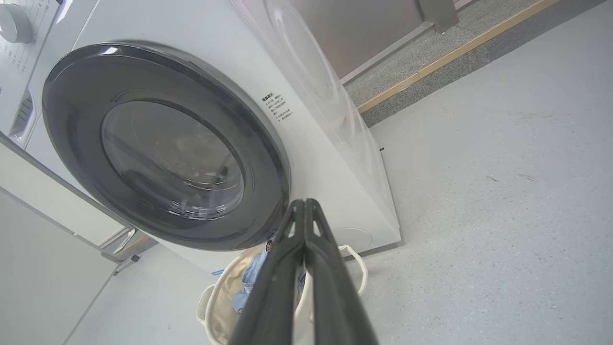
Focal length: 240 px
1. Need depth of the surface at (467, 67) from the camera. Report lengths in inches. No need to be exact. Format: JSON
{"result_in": 34}
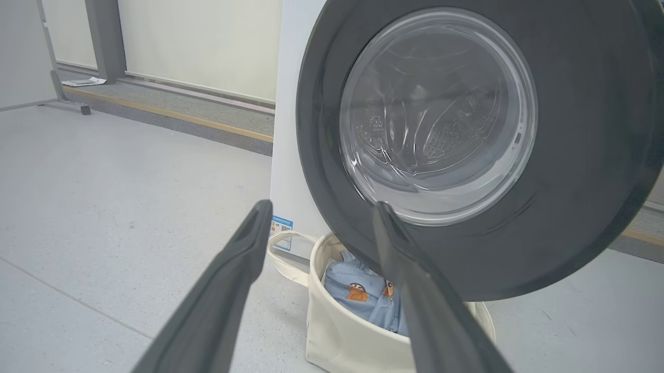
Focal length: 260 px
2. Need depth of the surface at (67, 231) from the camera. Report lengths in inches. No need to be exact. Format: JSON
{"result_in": 28}
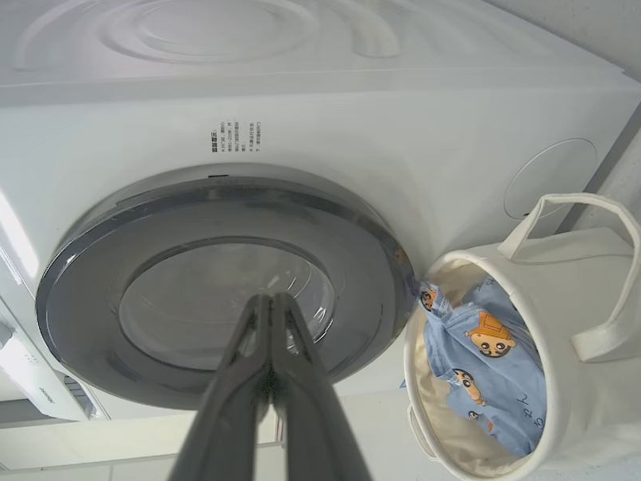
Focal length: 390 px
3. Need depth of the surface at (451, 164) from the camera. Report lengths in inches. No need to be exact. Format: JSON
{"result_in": 17}
